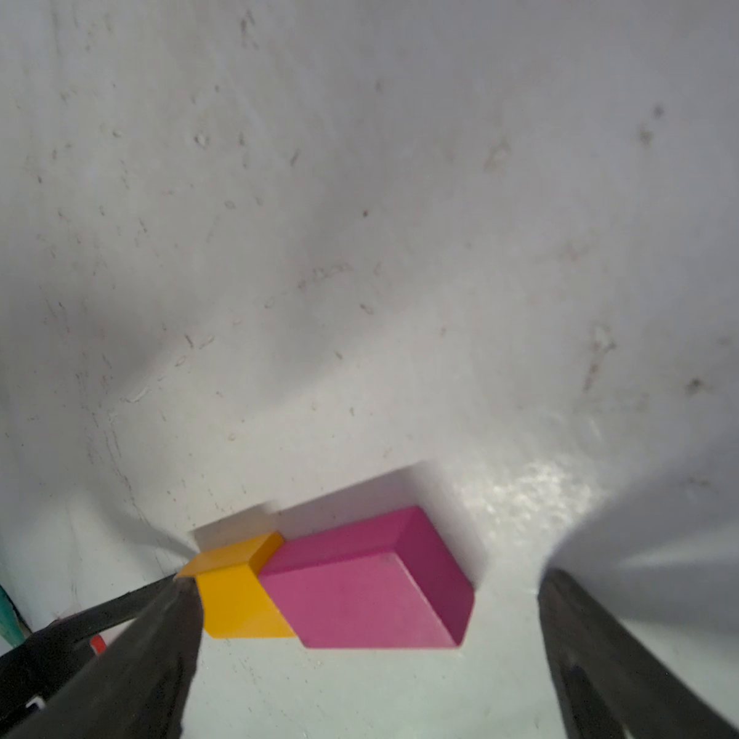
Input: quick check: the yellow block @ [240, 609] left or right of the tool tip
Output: left
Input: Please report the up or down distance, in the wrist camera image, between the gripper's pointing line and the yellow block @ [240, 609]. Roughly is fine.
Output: down 0.05 metres
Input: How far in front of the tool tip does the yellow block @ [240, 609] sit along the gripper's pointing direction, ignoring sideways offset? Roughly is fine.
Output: 0.03 metres
